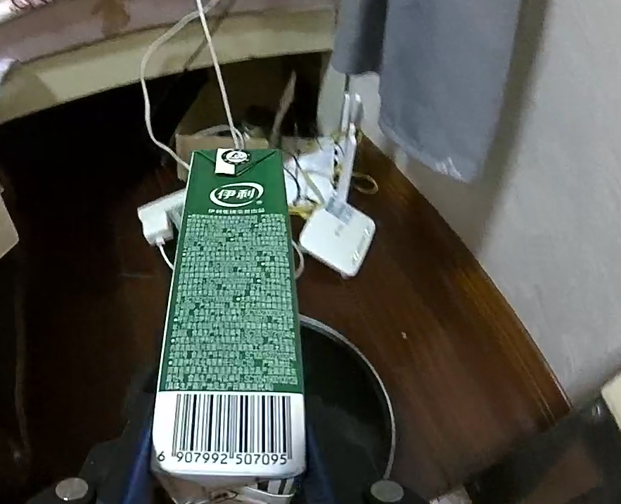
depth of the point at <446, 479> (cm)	55
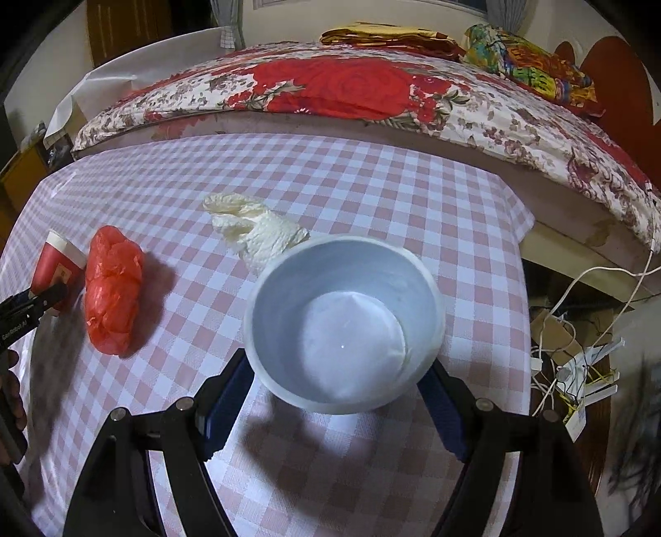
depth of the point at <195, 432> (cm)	6
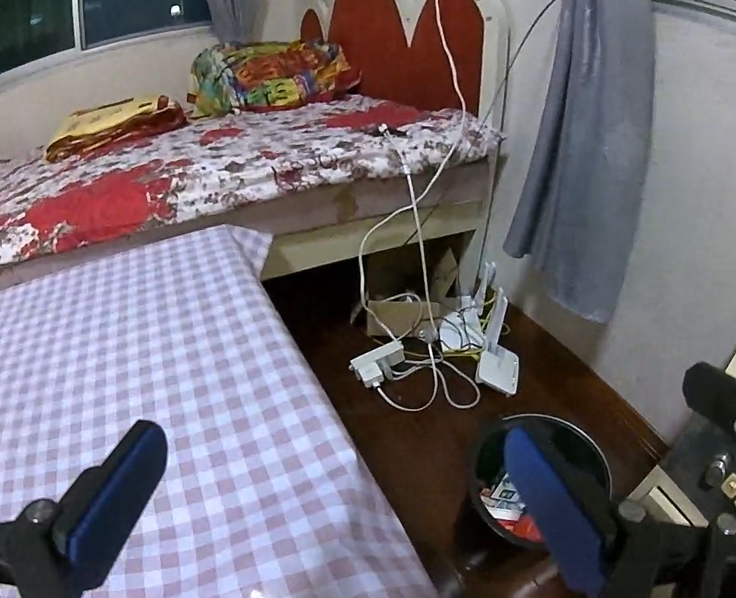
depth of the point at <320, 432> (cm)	34
